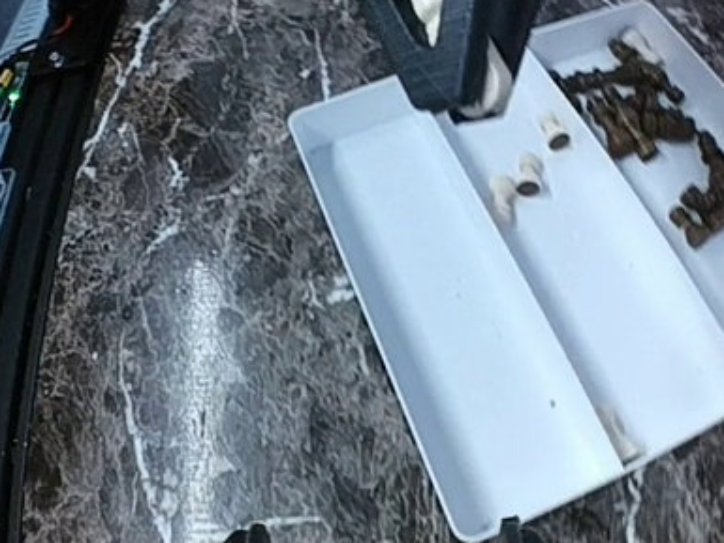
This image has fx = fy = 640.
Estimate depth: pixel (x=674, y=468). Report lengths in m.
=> 0.291 metres
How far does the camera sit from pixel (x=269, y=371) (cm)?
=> 34.9 centimetres
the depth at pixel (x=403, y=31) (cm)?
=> 15.3 centimetres
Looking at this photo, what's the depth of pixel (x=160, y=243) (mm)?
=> 397 millimetres
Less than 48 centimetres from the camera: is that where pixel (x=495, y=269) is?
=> yes
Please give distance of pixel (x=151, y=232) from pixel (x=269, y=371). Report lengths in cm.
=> 12.9 centimetres
